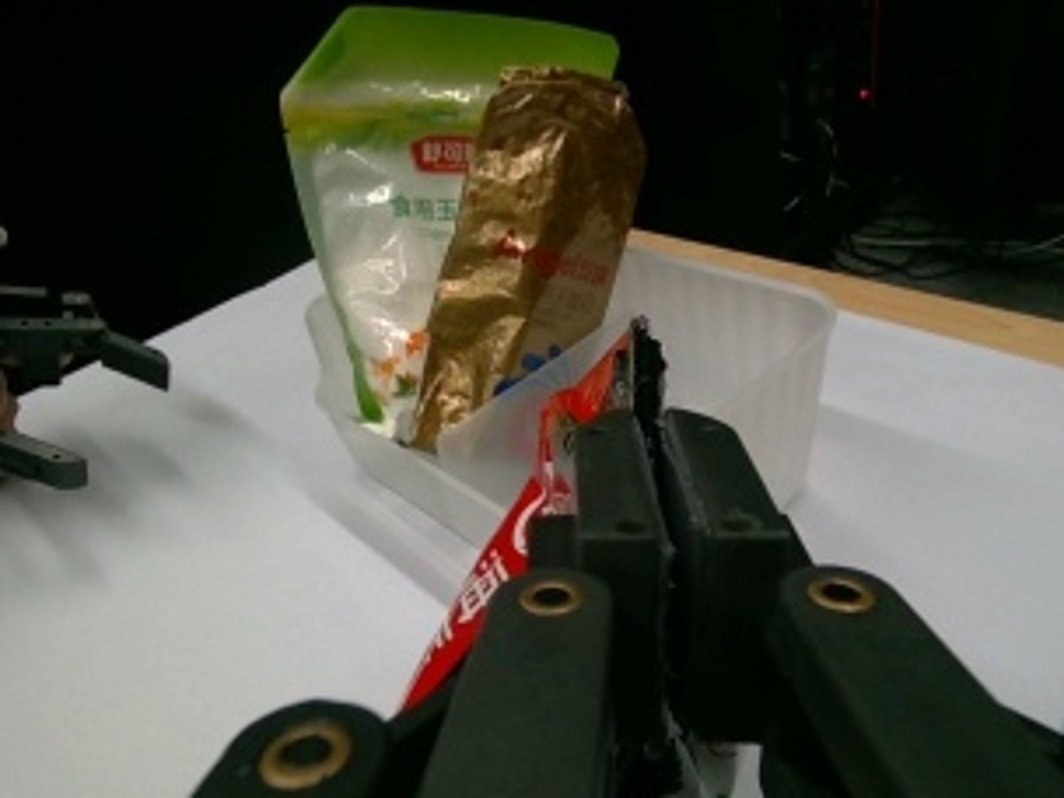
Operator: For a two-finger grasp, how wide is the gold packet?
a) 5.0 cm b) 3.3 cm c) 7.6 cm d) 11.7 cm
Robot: c
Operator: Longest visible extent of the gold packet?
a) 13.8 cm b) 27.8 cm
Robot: a
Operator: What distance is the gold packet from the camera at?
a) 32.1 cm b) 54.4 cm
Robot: a
